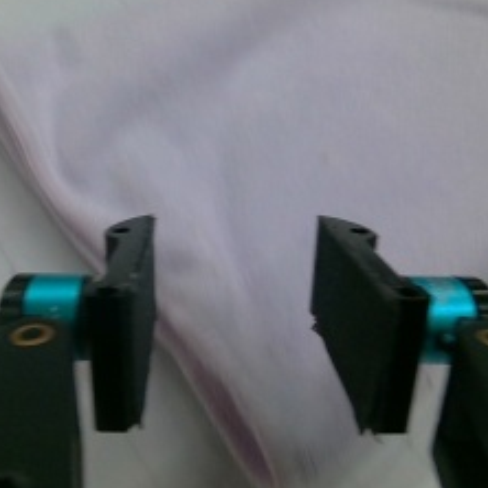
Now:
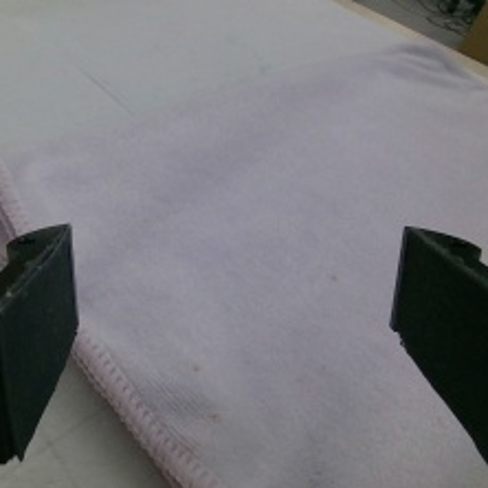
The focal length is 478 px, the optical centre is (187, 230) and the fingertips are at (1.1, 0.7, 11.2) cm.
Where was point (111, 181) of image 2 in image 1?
[100, 74]
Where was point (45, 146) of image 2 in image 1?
[37, 38]
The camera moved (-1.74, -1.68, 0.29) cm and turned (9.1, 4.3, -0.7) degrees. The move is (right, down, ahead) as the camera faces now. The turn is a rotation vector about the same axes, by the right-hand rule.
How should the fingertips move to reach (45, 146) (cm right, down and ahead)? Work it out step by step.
In image 1: (37, 38)
Lens distortion: small
With the camera's turn undone = (37, 38) rotated by (-9.1, -4.3, 0.7) degrees = (7, 116)
Shift in x = 7 - 45 = -38 px
Pixels from centre = 7 - 187 = -180 px
Depth = (focal length * move right - pixels from centre * move ahead) / shift = (478 * (-1.74) - (-180) * 0.29) / (-38) = (-831.72 - (-52.2)) / (-38) = -779.52 / (-38) = 20.5 cm
Right of the camera = (x - centre x) * depth / focal length = (45 - 187) * 20.5 / 478 = -6.1 cm
Down from the camera = (y - centre y) * depth / focal length = (146 - 230) * 20.5 / 478 = -3.6 cm
From the fingertips = (right, down, depth) - fingertips = (-6.1, -3.6, 20.5) - (1.1, 0.7, 11.2) = (-7.2, -4.3, 9.3) cm
Is that point where the fingertips would close? no
